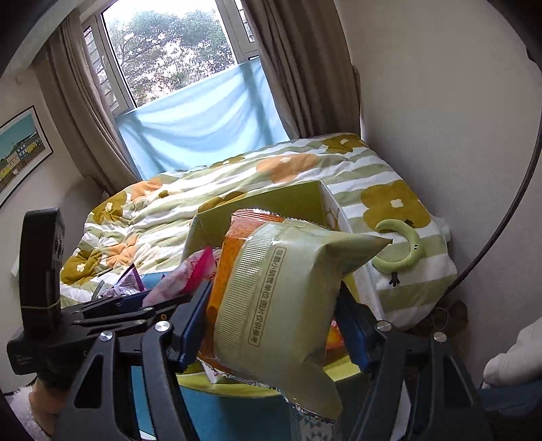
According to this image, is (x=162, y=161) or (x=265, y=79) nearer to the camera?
(x=265, y=79)

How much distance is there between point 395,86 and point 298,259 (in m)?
1.068

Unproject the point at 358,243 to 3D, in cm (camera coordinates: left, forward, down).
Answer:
(-3.8, 8.5, 0.6)

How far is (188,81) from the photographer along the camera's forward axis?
1.114 meters

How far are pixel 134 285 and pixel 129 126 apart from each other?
1507 millimetres

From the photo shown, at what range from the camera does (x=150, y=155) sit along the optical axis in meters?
1.427

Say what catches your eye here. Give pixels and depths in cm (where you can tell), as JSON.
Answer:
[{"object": "flowered quilt", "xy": [203, 189], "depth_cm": 104.9}, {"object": "pink bag", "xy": [190, 274]}]

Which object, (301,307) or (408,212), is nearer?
(301,307)

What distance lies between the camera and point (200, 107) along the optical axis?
4.110 ft

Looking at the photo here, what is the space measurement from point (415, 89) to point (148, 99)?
66.37 inches

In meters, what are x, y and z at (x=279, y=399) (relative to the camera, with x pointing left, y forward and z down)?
(-0.011, 0.232, 0.250)

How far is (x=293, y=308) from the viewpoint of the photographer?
0.249 ft

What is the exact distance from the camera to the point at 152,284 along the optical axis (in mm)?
463

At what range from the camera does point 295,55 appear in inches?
36.57

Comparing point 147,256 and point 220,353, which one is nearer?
point 220,353

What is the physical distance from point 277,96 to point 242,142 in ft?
1.585

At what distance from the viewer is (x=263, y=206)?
1.270 feet

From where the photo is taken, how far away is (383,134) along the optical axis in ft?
3.181
